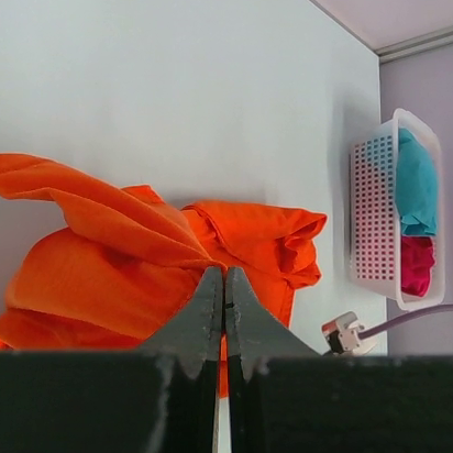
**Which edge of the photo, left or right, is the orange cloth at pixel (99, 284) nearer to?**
left

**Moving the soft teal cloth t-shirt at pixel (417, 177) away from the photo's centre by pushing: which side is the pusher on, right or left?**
left

